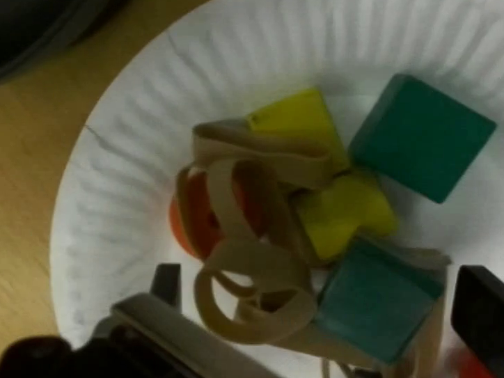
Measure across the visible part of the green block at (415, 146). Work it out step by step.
True size ≈ 3.2 cm
Edges: (396, 182), (446, 94)
Size in the image = √((446 - 396)² + (182 - 94)²) = 101 px
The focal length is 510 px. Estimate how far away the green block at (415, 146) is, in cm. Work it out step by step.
Distance = focal length · true size / size in the image = 510 · 3.2 / 101 = 16.2 cm
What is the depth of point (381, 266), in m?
0.16
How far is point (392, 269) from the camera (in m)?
0.16
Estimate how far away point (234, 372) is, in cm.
9.1
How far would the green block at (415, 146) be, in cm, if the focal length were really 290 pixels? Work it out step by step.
Distance = focal length · true size / size in the image = 290 · 3.2 / 101 = 9.2 cm
